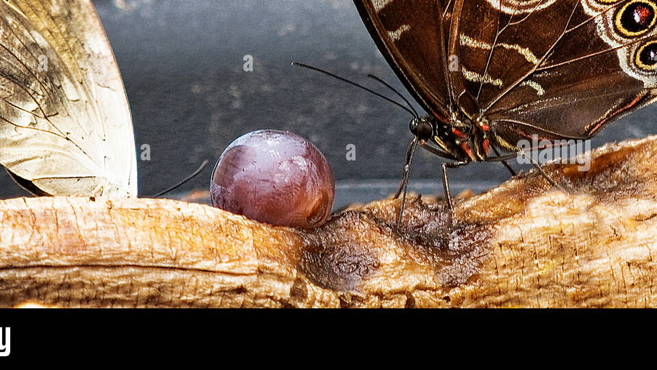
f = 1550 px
Q: Say the depth of the purple grape located at (274,179). Answer in centimeters. Digits only.
A: 26.4
Q: quick check: the surface at (517,232) or the surface at (241,15) closer to cam?
A: surface at (517,232)
Q: Distance from camera to the surface at (570,67): does it exceed 60 centimetres?
A: No
Q: Work out how far the surface at (88,77) is from the camera's viewpoint. Answer in centimeters. Digits only.
A: 28.5
Q: Q: distance between the surface at (241,15) and the purple grape located at (274,179)? Answer in centimeters. Digits only.
A: 9.4
Q: how far away is the surface at (570,67) from the surface at (517,232)
Answer in centimeters. Digits only.
A: 4.2
